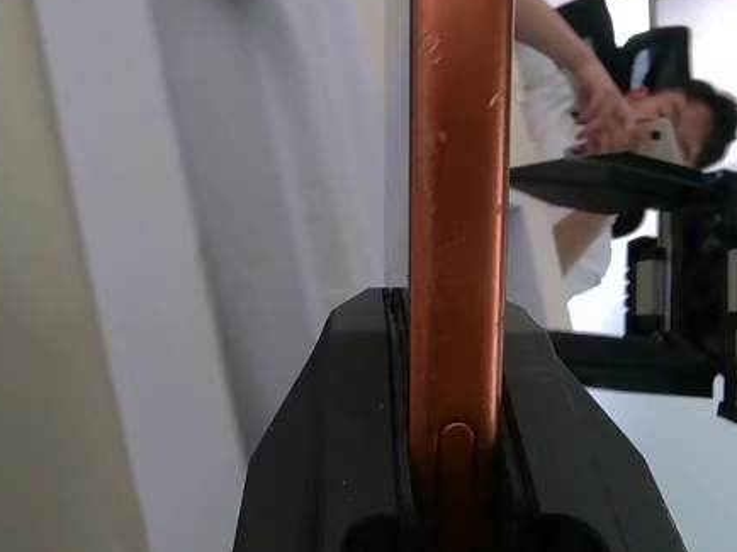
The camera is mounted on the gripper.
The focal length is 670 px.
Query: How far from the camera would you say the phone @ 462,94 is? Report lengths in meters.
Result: ~0.063 m
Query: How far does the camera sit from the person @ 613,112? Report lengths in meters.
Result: ~0.968 m
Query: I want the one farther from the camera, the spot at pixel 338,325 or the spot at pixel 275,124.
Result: the spot at pixel 275,124
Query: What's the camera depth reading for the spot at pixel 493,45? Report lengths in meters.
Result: ~0.063 m
